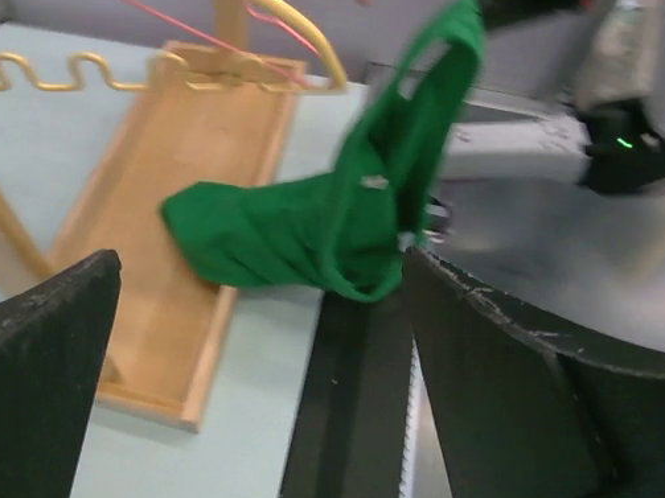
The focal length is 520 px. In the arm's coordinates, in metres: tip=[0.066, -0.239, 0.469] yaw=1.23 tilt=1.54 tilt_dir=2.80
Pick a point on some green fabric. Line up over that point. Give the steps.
Green fabric: at (324, 231)
Spot straight below the gripper: (263, 496)
Offset right in the image ≈ 0.056 m
Offset up in the image ≈ 0.184 m
Image right, in the arm's axes = (cos(yaw), sin(yaw)) = (cos(1.23), sin(1.23)) = (0.334, 0.942)
Image up, in the arm's axes = (-sin(yaw), cos(yaw)) = (-0.942, 0.334)
Move = offset right × image right + offset up × image up = 0.056 × (0.334, 0.942) + 0.184 × (-0.942, 0.334) = (-0.155, 0.114) m
New position = tip + move = (0.066, -0.239) + (-0.155, 0.114) = (-0.089, -0.125) m
Distance to move = √((-0.155)² + 0.114²) = 0.192 m
Lined up already (within 0.02 m)? 0.192 ≥ 0.02, so no
